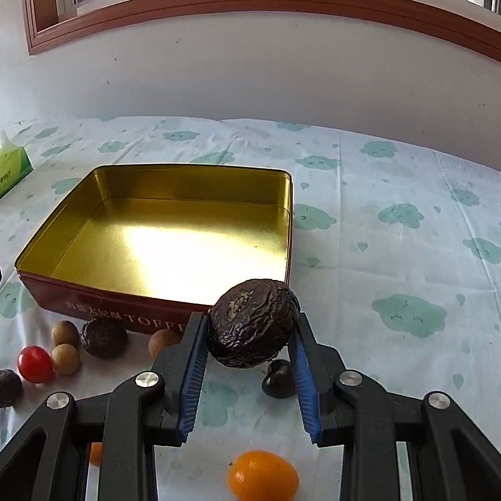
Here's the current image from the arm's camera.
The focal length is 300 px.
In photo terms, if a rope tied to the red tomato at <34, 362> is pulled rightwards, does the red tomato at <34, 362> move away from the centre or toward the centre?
Toward the centre
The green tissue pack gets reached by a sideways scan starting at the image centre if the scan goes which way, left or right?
Left
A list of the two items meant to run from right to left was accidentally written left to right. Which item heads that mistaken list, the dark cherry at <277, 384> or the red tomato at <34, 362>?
The red tomato
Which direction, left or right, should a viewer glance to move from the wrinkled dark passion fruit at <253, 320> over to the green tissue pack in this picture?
Left
